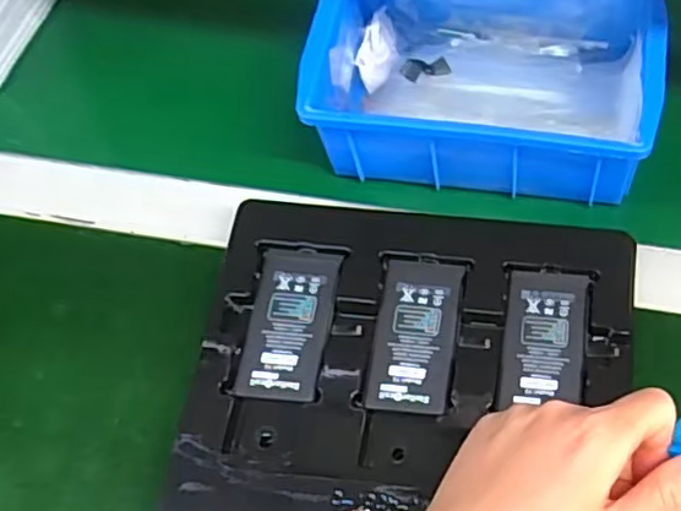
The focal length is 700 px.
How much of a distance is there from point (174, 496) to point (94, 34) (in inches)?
14.64

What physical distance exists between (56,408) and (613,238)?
1.058ft

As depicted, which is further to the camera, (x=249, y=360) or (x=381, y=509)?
(x=249, y=360)

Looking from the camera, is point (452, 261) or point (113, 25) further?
point (113, 25)

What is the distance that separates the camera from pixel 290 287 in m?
0.410

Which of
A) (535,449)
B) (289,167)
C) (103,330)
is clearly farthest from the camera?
(289,167)

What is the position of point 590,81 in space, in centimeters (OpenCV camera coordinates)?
(16.4, -11.4, 45.1)

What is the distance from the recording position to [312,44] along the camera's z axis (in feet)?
1.430

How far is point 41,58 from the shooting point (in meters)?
0.587

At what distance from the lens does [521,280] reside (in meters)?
0.378

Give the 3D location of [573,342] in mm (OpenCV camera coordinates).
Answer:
(124, 46, 356)

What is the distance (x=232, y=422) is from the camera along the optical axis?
37.9cm

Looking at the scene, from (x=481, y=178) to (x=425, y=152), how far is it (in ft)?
0.121

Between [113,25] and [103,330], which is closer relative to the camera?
[103,330]

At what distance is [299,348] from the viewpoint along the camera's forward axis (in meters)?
0.392

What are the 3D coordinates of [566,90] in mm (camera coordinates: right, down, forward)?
(143, -105, 438)

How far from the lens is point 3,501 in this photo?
1.347ft

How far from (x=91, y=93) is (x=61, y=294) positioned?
204 mm

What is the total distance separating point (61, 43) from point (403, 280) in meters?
0.339

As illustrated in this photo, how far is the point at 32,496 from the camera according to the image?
0.409m

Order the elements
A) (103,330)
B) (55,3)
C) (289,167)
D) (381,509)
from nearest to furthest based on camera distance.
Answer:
(381,509) → (103,330) → (55,3) → (289,167)

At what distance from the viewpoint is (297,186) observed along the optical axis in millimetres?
645

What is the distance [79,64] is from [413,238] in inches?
12.79
